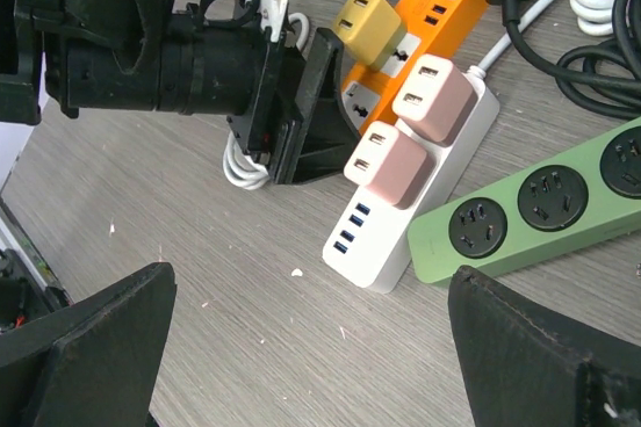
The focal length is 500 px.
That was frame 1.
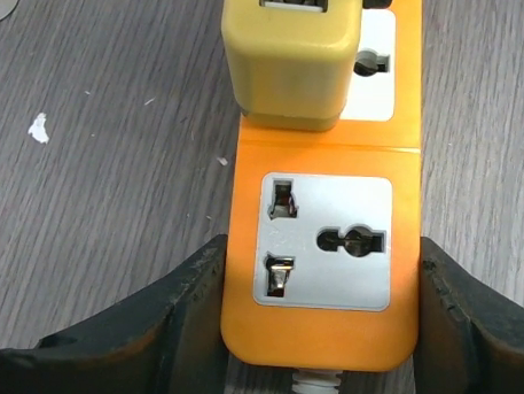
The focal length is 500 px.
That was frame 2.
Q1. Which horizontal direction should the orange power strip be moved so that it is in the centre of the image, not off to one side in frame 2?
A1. Left.

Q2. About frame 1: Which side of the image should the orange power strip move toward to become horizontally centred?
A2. Left.

